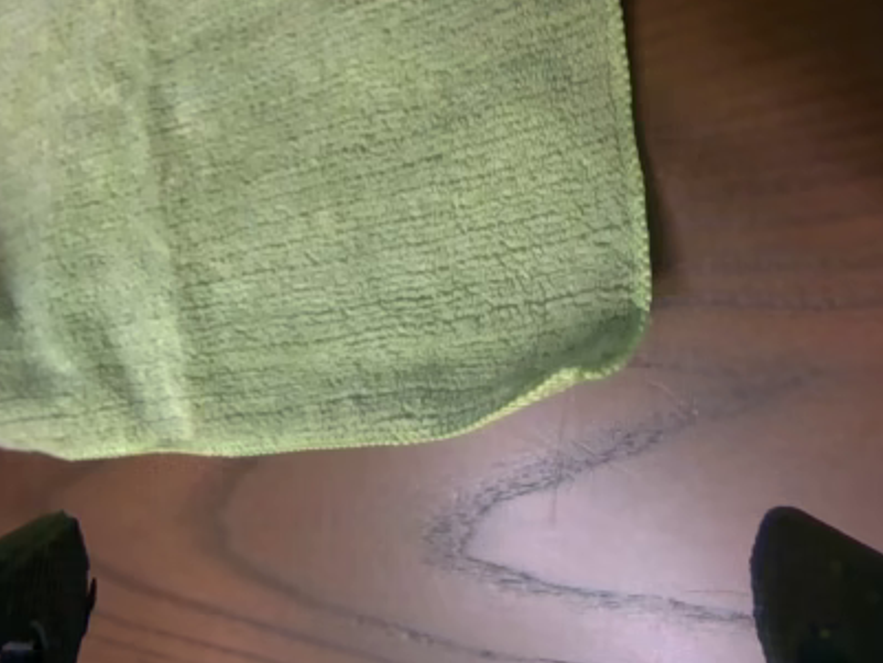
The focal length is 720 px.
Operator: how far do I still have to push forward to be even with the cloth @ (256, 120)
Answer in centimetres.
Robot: 15.1 centimetres
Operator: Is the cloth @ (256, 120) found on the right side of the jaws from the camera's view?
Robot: no
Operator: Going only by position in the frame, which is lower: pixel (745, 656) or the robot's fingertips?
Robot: pixel (745, 656)
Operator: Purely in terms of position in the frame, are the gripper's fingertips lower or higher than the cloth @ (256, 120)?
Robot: lower
